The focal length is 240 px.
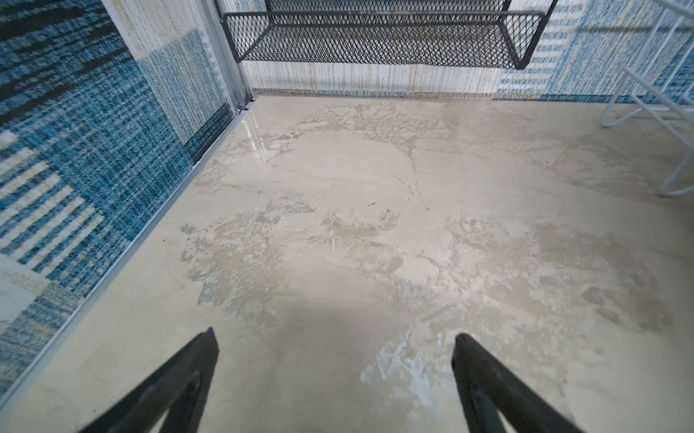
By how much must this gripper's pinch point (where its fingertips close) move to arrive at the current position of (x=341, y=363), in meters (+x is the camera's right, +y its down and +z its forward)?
(0.006, 0.041, 0.061)

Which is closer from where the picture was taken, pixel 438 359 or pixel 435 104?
pixel 438 359

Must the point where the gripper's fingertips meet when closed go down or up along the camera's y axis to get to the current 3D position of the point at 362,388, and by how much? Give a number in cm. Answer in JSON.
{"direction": "down", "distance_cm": 4.9}

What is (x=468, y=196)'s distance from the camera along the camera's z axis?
242mm

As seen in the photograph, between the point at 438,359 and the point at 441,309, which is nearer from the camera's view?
the point at 438,359

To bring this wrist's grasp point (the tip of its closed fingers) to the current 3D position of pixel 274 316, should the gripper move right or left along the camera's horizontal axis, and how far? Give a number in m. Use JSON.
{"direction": "left", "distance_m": 0.042}

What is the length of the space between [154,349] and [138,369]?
1.3cm

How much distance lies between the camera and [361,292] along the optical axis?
0.607 feet

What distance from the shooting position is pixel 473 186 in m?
0.250

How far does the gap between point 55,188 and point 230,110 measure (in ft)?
0.953

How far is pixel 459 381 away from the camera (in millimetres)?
94

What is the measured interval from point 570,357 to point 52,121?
442mm

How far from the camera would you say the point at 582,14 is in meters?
0.310

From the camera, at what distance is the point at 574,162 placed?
261 mm

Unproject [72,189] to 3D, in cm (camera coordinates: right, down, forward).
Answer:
(-25.7, -1.8, 23.9)

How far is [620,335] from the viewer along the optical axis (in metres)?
0.157

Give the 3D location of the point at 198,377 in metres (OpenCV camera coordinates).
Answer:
(-0.042, 0.050, 0.076)

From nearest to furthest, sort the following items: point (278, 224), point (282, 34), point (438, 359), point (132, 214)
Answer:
point (438, 359) → point (278, 224) → point (132, 214) → point (282, 34)

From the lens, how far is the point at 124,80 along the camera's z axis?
0.275 m

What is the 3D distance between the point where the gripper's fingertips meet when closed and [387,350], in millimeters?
80

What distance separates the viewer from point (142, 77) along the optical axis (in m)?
0.295

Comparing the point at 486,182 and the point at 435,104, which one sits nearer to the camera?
the point at 486,182

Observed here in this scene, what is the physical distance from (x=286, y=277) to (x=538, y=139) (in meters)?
0.327

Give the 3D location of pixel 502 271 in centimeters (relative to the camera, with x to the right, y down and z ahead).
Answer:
(13.3, 4.5, 18.9)

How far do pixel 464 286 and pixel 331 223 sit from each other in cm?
12.0

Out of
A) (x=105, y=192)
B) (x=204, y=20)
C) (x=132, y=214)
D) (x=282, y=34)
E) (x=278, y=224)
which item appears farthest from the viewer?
(x=204, y=20)

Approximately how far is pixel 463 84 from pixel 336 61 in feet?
0.761
